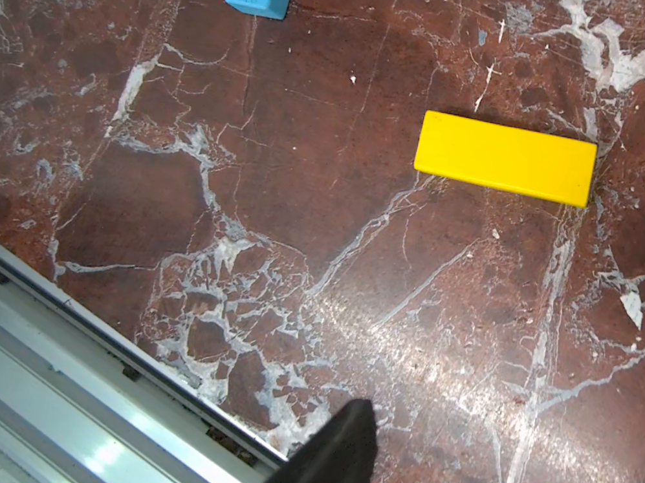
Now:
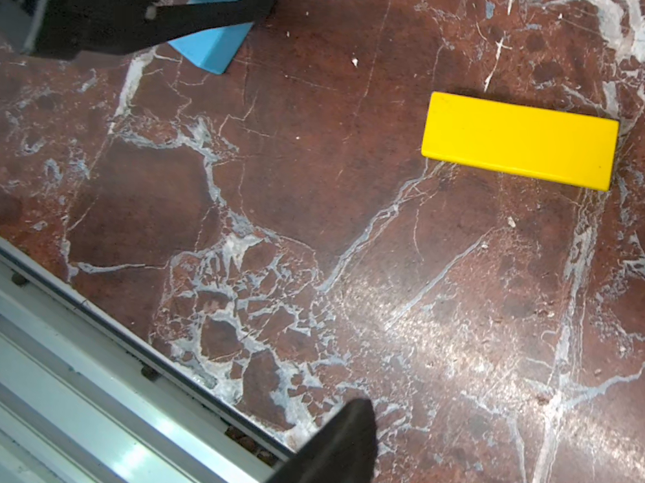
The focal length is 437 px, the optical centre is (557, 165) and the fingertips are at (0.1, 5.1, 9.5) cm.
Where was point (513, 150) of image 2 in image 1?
[500, 167]
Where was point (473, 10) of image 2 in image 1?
[467, 37]
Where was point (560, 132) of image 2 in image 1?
[544, 152]
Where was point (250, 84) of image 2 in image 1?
[250, 95]
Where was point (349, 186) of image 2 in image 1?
[342, 195]
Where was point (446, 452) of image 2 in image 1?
[425, 452]
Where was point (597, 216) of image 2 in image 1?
[575, 231]
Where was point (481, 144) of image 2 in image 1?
[470, 160]
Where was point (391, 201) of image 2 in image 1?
[382, 211]
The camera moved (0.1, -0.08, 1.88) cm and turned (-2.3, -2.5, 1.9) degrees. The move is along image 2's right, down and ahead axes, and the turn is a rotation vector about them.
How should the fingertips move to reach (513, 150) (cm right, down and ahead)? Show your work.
In image 1: (500, 167)
Lens distortion: small
With the camera's turn undone = (500, 167) rotated by (2.3, 2.5, -1.9) degrees = (519, 151)
Shift in x = 519 − 513 = 6 px, too small to triangulate
Depth by eye ≈ 20.3 cm
Right of the camera = (x − centre x) × depth ÷ focal length = (513 − 557) × 20.3 ÷ 437 = -2.0 cm
Down from the camera = (y − centre y) × depth ÷ focal length = (150 − 165) × 20.3 ÷ 437 = -0.7 cm
From the fingertips = (right, down, depth) − fingertips = (-2.0, -0.7, 20.3) − (0.1, 5.1, 9.5) = (-2.1, -5.8, 10.8) cm
Is that point where the fingertips would close? no
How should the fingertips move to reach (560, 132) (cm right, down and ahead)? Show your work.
In image 1: (544, 152)
Lens distortion: small
With the camera's turn undone = (544, 152) rotated by (2.3, 2.5, -1.9) degrees = (562, 135)
Shift in y = 135 − 132 = 3 px, too small to triangulate
Depth by eye ≈ 20.0 cm
Right of the camera = (x − centre x) × depth ÷ focal length = (560 − 557) × 20.0 ÷ 437 = 0.1 cm
Down from the camera = (y − centre y) × depth ÷ focal length = (132 − 165) × 20.0 ÷ 437 = -1.5 cm
From the fingertips = (right, down, depth) − fingertips = (0.1, -1.5, 20.0) − (0.1, 5.1, 9.5) = (0.0, -6.6, 10.5) cm
Is that point where the fingertips would close? no
